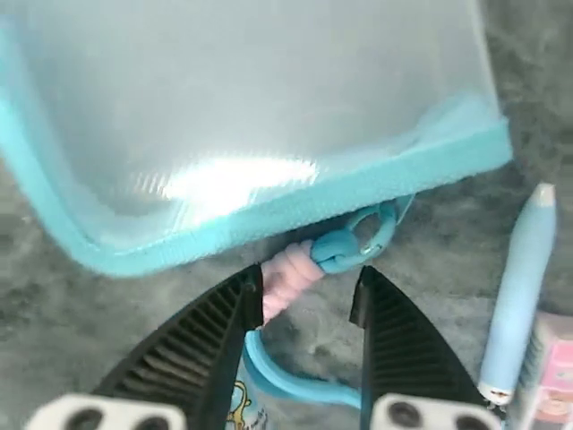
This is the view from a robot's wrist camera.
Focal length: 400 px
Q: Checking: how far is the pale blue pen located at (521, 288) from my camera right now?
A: 12.4 cm
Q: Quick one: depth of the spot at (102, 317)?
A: 15.2 cm
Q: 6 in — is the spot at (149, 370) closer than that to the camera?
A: yes
